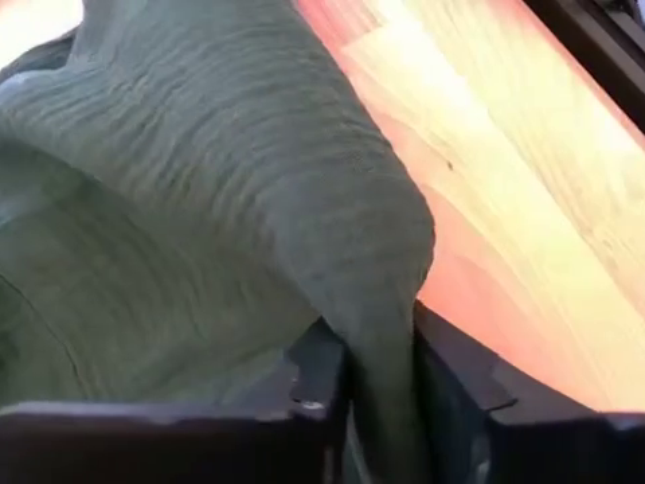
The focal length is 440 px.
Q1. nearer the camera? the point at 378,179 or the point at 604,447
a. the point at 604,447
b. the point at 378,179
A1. a

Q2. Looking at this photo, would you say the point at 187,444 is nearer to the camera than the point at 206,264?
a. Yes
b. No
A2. a

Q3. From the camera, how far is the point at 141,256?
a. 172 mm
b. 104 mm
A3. a

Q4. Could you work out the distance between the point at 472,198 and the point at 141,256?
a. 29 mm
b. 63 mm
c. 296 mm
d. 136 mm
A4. d

